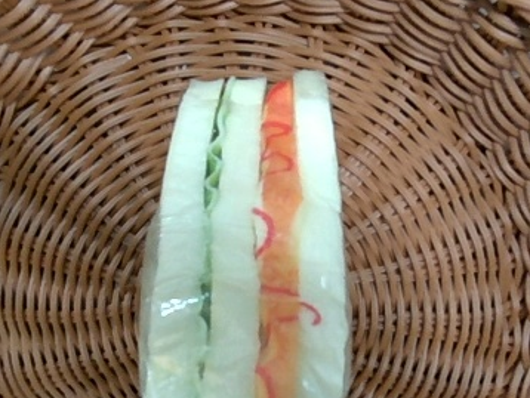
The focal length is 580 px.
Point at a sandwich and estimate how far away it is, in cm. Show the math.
Pixel: (240, 326)
Endpoints: (141, 327), (349, 337)
Apparent span = sqrt((349 - 141)^2 + (337 - 327)^2) = 208 px
Actual span ≈ 5.0 cm
Depth = focal length * actual span / apparent span = 580 * 5.0 / 208 = 13.9 cm
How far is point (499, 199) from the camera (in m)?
0.217
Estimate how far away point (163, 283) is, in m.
0.138
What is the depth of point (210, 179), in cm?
15.1
